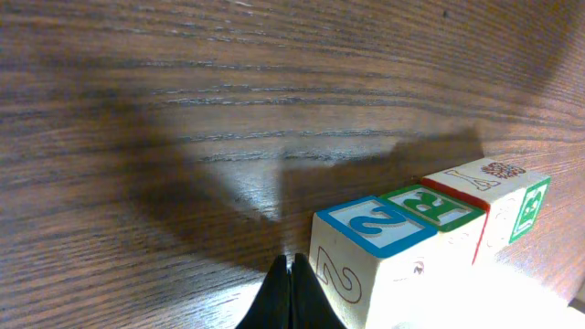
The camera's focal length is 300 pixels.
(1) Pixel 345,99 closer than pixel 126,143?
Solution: nope
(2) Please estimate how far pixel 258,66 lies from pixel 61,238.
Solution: 58 mm
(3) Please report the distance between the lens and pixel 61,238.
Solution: 62 mm
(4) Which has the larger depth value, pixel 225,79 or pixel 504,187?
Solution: pixel 504,187
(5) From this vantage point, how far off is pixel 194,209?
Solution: 77 mm
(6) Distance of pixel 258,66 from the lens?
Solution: 74 mm
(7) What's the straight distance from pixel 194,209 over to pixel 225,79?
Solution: 34 mm
